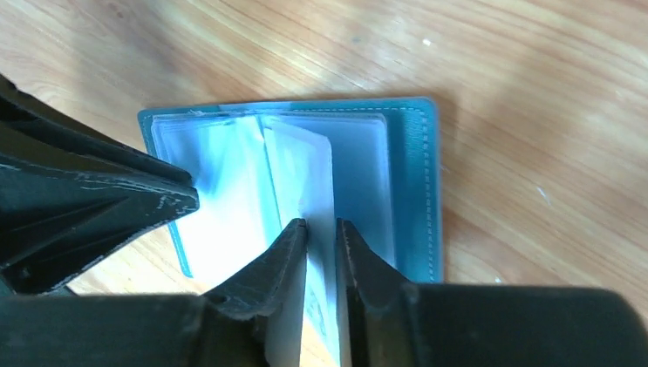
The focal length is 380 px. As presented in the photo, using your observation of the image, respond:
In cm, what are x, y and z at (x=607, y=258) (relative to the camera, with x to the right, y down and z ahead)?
(9.5, 2.5, 12.5)

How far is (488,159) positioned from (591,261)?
1.92 inches

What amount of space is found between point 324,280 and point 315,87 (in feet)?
0.252

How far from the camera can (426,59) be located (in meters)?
0.127

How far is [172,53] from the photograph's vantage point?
17.6cm

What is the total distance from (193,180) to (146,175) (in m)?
0.039

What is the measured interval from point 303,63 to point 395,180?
0.059 meters

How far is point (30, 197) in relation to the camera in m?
0.133

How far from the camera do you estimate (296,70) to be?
15.0 cm

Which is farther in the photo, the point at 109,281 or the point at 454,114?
the point at 109,281

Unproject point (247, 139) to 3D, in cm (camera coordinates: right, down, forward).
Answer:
(-3.6, -2.0, 17.3)

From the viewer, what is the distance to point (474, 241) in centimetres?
14.4

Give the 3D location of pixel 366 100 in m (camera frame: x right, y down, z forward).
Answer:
(0.016, -0.031, 0.140)

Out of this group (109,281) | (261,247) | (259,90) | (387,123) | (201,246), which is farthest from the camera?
(109,281)

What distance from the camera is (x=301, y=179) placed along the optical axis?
5.93 inches

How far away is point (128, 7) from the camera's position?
17.8cm

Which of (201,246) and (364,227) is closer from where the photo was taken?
(364,227)

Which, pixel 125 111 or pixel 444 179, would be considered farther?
pixel 125 111

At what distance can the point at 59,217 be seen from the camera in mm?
144

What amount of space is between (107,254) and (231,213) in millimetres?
59

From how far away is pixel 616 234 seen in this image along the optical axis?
0.121 meters

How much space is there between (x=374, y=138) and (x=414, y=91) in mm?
21

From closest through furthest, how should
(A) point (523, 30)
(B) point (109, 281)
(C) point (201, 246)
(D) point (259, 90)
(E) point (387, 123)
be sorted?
(A) point (523, 30) < (E) point (387, 123) < (D) point (259, 90) < (C) point (201, 246) < (B) point (109, 281)
